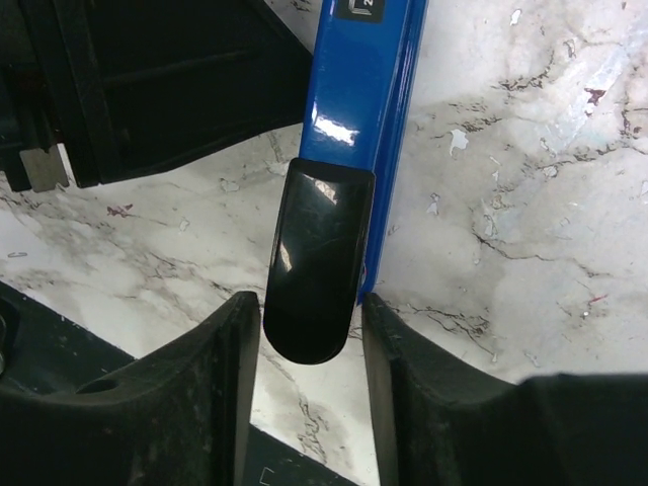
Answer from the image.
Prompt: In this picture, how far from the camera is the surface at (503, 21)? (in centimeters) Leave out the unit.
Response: 14.9

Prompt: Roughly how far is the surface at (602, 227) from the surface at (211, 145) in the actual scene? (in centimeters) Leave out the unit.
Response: 14.4

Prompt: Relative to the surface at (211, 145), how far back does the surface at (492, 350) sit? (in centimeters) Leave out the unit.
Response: 6.3

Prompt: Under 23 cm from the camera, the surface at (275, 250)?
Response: yes

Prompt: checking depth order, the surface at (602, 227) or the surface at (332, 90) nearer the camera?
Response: surface at (332, 90)

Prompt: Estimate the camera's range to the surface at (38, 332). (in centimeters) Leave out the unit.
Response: 24.4

